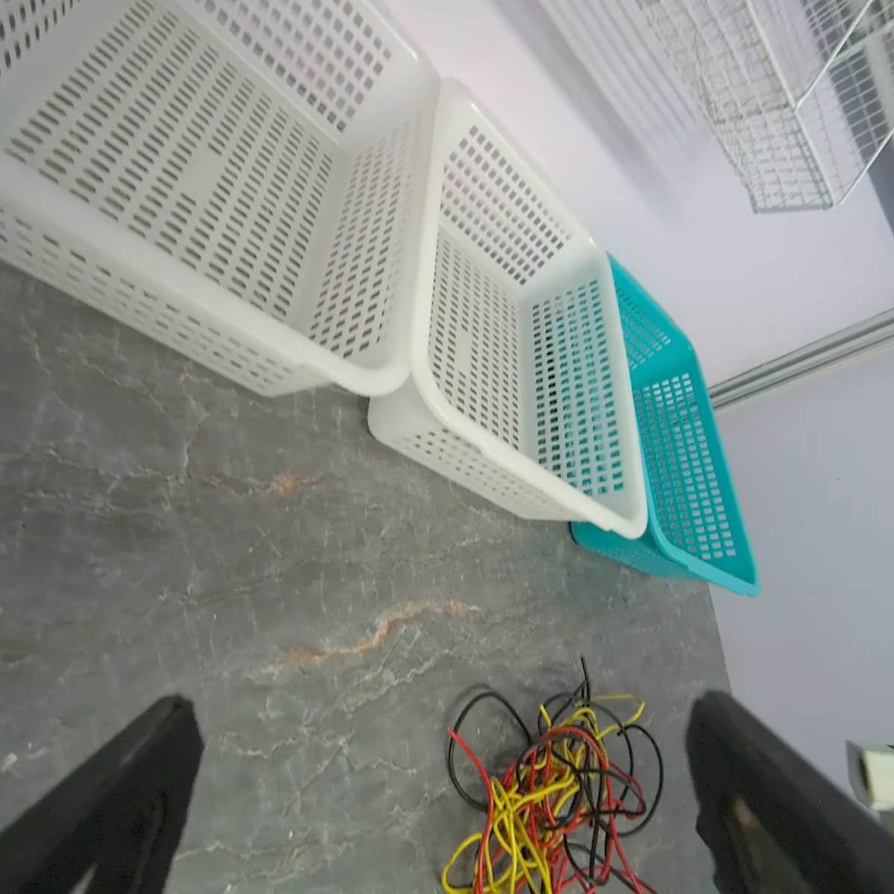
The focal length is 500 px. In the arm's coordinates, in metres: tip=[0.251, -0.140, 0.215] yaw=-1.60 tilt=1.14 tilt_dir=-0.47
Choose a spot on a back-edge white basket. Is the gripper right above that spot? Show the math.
Back-edge white basket: at (182, 153)
Spot straight below the gripper: (110, 737)
Error right in the picture ≈ -0.048 m (measured parallel to the ground, though from here the point appears right of the landing spot)
Error up in the picture ≈ 0.332 m
Picture right, in the arm's axes = (cos(yaw), sin(yaw)) = (cos(-1.60), sin(-1.60)) = (-0.029, -1.000)
Picture up, in the arm's axes = (-sin(yaw), cos(yaw)) = (1.000, -0.029)
Move = error right * picture right + error up * picture up = -0.048 * (-0.029, -1.000) + 0.332 * (1.000, -0.029) = (0.333, 0.038) m
Target = tip + move = (0.251, -0.140) + (0.333, 0.038) = (0.584, -0.102) m
Length of the move = sqrt(0.333^2 + 0.038^2) = 0.335 m
Lined up (within 0.02 m)? 0.335 >= 0.02, so no
